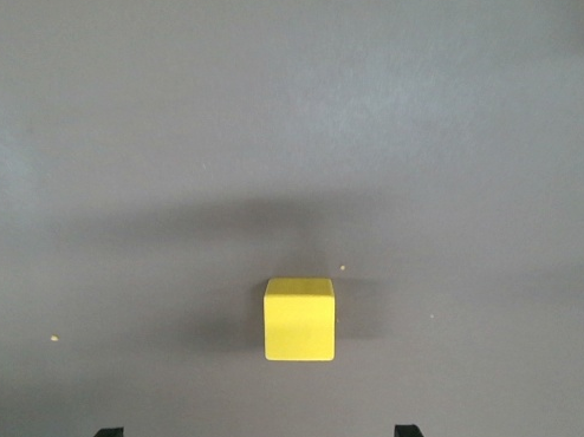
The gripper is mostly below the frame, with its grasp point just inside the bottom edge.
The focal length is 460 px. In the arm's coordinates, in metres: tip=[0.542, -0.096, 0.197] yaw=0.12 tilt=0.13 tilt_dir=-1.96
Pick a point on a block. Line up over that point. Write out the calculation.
Block: at (299, 319)
Spot straight below the gripper: (286, 301)
Error right in the image ≈ 0.009 m
Error up in the image ≈ -0.013 m
Image right, in the arm's axes = (cos(yaw), sin(yaw)) = (cos(0.12), sin(0.12)) = (0.993, 0.120)
Image up, in the arm's axes = (-sin(yaw), cos(yaw)) = (-0.120, 0.993)
Move = error right × image right + error up × image up = 0.009 × (0.993, 0.120) + (-0.013) × (-0.120, 0.993) = (0.010, -0.012) m
Target = tip + move = (0.542, -0.096) + (0.010, -0.012) = (0.552, -0.108) m
Length of the move = √(0.010² + (-0.012)²) = 0.016 m
Lined up before moving (within 0.02 m)? 0.016 < 0.02, so yes
